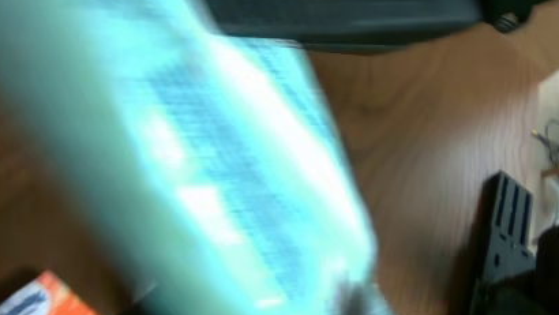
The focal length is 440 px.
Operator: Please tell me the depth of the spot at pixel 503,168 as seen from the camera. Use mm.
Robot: Approximately 597 millimeters.
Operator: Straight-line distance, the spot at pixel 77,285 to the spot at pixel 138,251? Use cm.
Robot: I'd say 30.5 centimeters.
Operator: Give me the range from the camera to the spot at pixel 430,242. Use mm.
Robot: The camera is 478 millimeters from the spot at pixel 430,242.
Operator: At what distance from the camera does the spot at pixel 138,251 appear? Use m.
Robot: Its depth is about 0.064 meters.
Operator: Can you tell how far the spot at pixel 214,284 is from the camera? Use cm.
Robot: The depth is 6.4 centimeters.
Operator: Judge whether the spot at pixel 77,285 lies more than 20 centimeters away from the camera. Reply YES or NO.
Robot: YES
